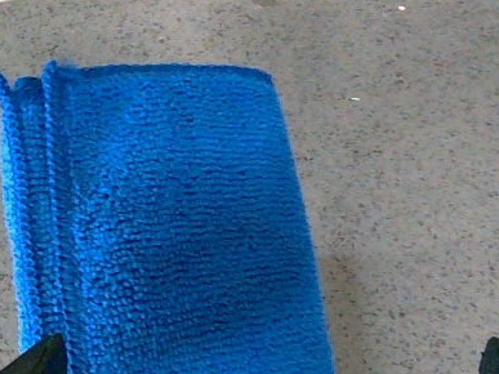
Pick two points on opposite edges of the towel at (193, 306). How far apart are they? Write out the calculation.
Real span ≈ 8.7 cm
Edges: (20, 324), (321, 293)
Span in pixels = √((321 - 20)² + (324 - 293)²) = 303 px
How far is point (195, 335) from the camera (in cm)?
13.5
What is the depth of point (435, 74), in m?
0.307
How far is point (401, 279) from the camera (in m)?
0.280
